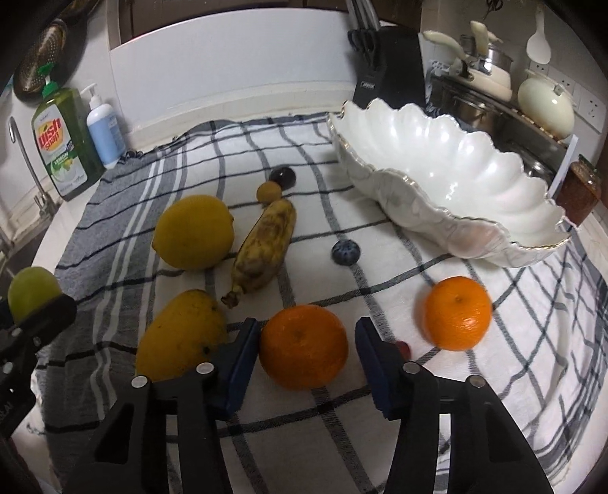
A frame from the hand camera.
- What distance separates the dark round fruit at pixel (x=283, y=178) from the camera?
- 0.217 meters.
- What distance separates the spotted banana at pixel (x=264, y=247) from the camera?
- 0.151 meters.
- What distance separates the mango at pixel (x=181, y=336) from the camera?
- 0.102 meters.
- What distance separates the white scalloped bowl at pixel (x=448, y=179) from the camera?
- 0.250 meters.
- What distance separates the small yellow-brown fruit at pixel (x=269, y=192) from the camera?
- 0.204 meters.
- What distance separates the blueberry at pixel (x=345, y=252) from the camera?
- 0.164 meters.
